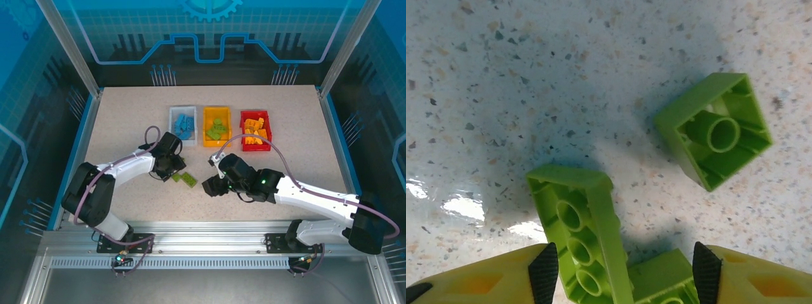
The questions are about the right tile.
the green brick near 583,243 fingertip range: 0.016 m
